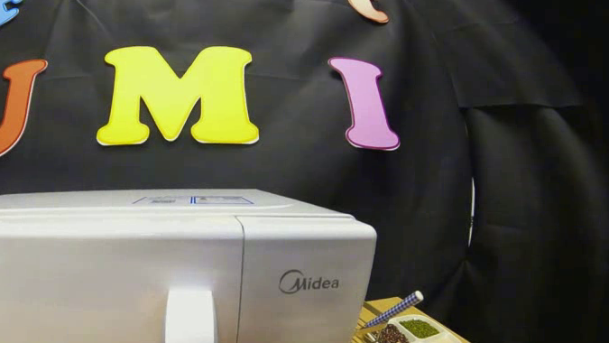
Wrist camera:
Query: Tell me which of pixel x=47, y=42 and the microwave at x=54, y=306 sits nearer to the lens.
Result: The microwave at x=54, y=306, it seems.
Query: Pixel x=371, y=50 or pixel x=314, y=293: which one is farther away from the camera?
Result: I'd go with pixel x=371, y=50.
Query: Pixel x=202, y=277 is how far from the camera in inches?
Result: It's roughly 4.3 in from the lens.
Query: Can you tell how far pixel x=410, y=330 is from the camera in inches?
Result: 14.6 in from the camera.
Query: What depth does the camera see pixel x=69, y=246 at in inches?
Result: Approximately 3.4 in.
Query: Camera distance of pixel x=138, y=265 in inches?
Result: Pixel x=138, y=265 sits about 3.8 in away.
